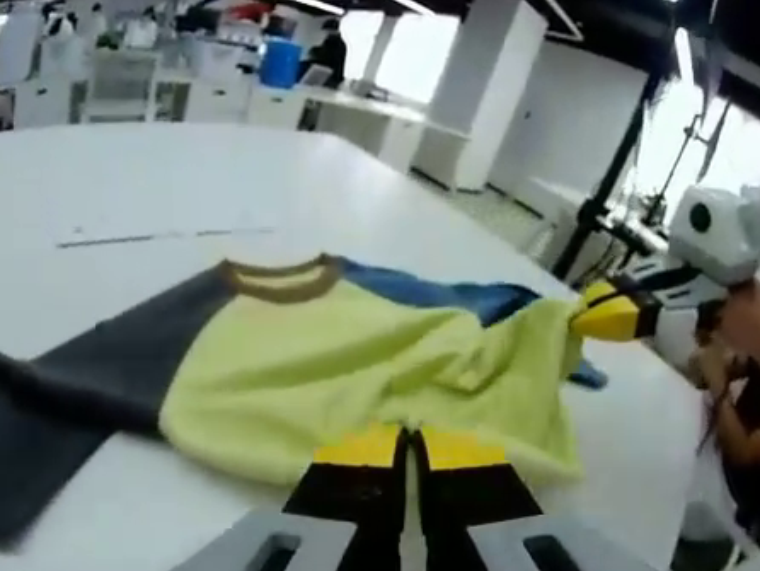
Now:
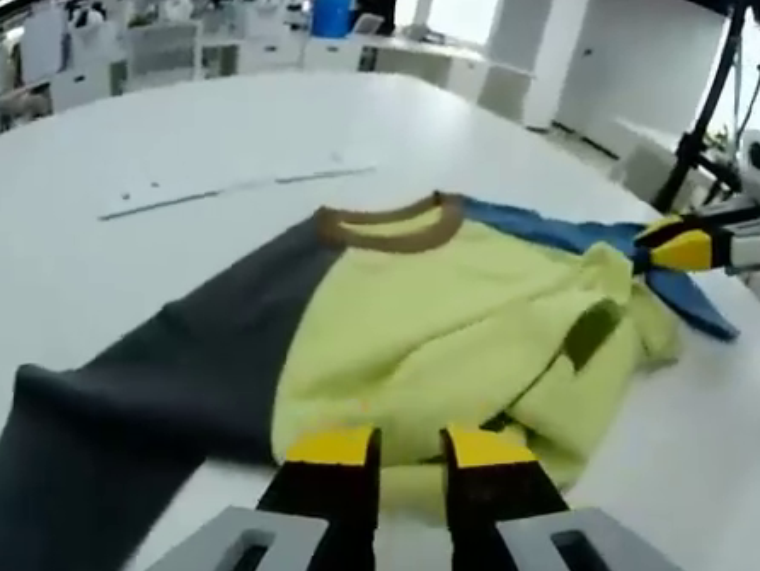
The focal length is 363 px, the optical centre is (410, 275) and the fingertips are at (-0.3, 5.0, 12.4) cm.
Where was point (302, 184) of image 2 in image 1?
[217, 237]
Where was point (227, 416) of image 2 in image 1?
[133, 405]
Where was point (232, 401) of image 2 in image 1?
[138, 396]
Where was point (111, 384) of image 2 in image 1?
[55, 373]
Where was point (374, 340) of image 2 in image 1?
[249, 366]
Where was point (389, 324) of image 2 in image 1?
[262, 356]
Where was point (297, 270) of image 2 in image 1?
[197, 306]
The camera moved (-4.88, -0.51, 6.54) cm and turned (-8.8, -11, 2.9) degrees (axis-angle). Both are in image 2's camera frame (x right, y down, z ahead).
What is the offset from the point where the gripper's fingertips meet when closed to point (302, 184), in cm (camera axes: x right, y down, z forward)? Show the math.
Match in image 1: (217, 237)
Lens distortion: too large to triangulate
Depth ≈ 32.9 cm
Right of the camera ≈ -10.3 cm
Down from the camera ≈ -8.7 cm
Offset = (right, down, depth) − fingertips = (-10.3, -8.7, 32.9) − (-0.3, 5.0, 12.4) = (-10.0, -13.7, 20.5) cm
If I closed now, would that point be between the fingertips? no
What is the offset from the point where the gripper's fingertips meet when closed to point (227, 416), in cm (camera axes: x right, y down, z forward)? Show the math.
Match in image 1: (133, 405)
Lens distortion: too large to triangulate
Depth ≈ 14.1 cm
Right of the camera ≈ -8.3 cm
Down from the camera ≈ 6.4 cm
Offset = (right, down, depth) − fingertips = (-8.3, 6.4, 14.1) − (-0.3, 5.0, 12.4) = (-8.0, 1.4, 1.7) cm
If I closed now, would that point be between the fingertips? no
